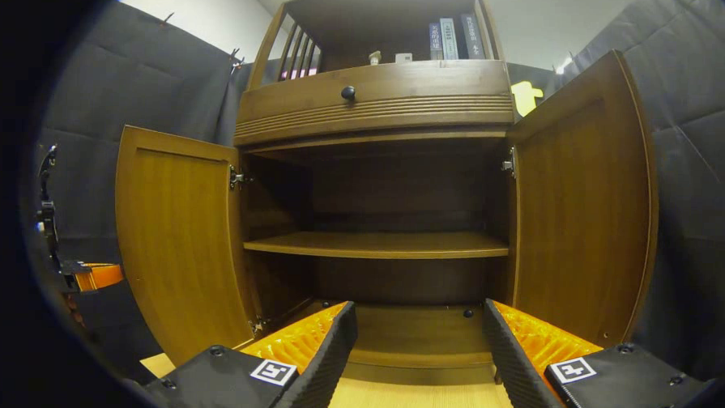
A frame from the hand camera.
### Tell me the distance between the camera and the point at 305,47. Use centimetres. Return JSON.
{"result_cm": 74.2}

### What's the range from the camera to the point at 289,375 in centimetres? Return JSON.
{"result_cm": 7.0}

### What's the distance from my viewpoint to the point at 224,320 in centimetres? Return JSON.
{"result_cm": 46.0}

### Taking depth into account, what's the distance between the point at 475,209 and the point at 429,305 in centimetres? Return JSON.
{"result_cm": 38.7}

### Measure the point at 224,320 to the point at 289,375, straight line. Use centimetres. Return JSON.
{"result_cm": 52.8}

